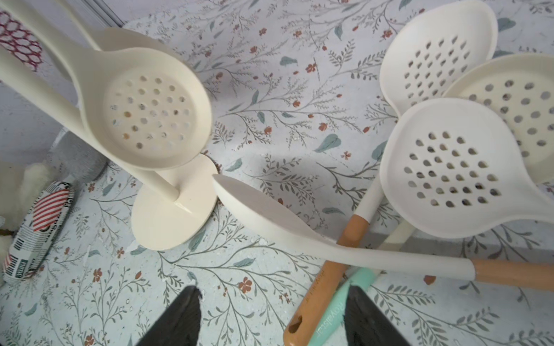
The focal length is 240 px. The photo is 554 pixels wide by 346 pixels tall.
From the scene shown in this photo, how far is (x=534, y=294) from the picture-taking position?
0.629 ft

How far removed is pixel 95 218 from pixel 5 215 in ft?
0.592

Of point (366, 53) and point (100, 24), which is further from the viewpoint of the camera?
point (100, 24)

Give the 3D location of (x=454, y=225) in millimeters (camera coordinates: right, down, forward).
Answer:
(153, 42, 209)

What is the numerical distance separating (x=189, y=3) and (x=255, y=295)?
0.645 meters

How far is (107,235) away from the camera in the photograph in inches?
14.85

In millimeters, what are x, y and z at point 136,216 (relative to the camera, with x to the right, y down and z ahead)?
(-219, 63, 367)

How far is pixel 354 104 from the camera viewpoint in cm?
30.5

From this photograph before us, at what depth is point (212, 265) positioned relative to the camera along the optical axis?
0.964 feet

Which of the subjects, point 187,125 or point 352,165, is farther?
point 352,165

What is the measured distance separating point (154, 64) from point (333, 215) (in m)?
0.225

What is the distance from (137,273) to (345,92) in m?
0.365

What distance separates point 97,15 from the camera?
2.253ft

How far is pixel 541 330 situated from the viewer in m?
0.184

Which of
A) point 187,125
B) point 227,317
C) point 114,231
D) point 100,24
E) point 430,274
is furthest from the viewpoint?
point 100,24

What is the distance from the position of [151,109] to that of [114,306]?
0.269 metres

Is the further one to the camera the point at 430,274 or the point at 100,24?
the point at 100,24

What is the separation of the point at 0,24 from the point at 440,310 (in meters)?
0.935

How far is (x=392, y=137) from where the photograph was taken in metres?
0.209

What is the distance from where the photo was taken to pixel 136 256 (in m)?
0.341

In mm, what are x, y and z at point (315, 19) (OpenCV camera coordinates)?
(64, -238, 389)

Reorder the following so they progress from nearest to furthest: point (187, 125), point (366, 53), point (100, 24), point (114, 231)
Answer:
1. point (187, 125)
2. point (366, 53)
3. point (114, 231)
4. point (100, 24)

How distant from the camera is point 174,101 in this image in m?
0.221
